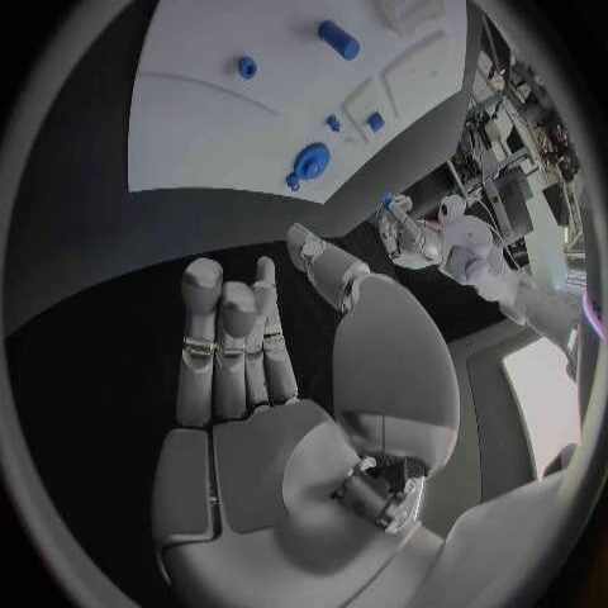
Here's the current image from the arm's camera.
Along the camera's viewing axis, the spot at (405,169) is 40.3 cm out.
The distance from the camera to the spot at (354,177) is 35.3 cm.
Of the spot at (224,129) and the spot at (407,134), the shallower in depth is the spot at (224,129).
